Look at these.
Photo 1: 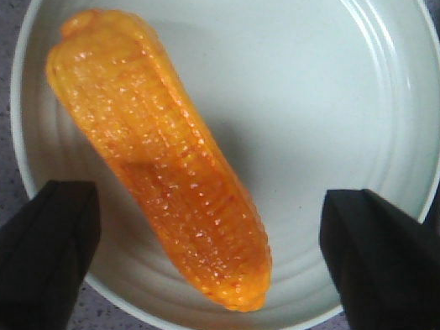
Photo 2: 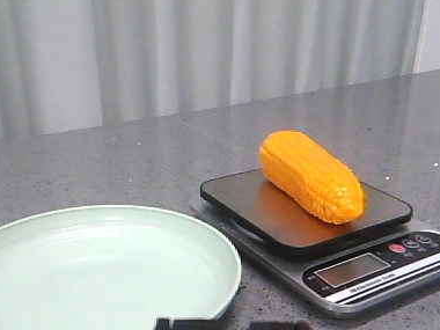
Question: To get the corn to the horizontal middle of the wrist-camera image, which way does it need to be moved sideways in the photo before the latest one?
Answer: right

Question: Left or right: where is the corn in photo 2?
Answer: right

